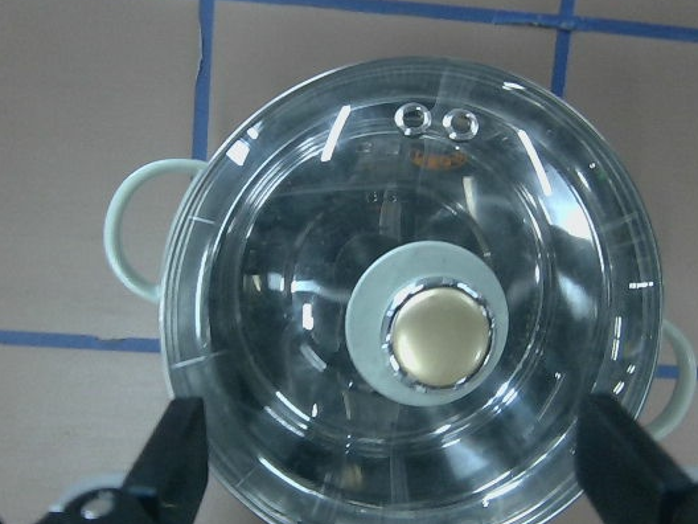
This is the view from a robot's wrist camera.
the knob at pixel 440,335 z distance from camera - 23.7 cm.
which farther pixel 99,520 vs pixel 649,39 - Pixel 649,39.
est. distance the knob at pixel 440,335 to pixel 493,461 - 12.5 cm.
camera proximity pixel 493,461 vs pixel 455,335 - Pixel 455,335.
